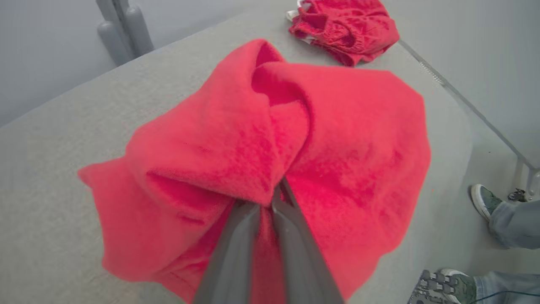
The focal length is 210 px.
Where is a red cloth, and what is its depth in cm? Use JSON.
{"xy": [349, 25], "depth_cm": 31.3}
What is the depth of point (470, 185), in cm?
81.0
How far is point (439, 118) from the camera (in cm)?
37.8
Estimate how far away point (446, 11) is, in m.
0.764
